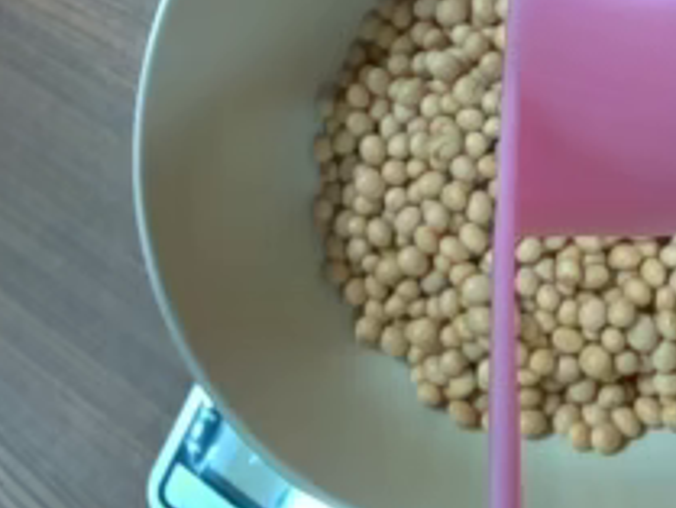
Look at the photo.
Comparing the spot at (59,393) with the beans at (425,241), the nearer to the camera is the beans at (425,241).
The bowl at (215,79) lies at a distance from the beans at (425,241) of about 6.0 centimeters.
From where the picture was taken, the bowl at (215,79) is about 24.3 centimeters away.
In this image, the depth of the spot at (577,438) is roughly 23.1 centimeters.
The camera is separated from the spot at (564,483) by 21.6 centimeters.
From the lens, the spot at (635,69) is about 10.8 centimeters away.
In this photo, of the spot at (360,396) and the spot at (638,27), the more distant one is the spot at (360,396).
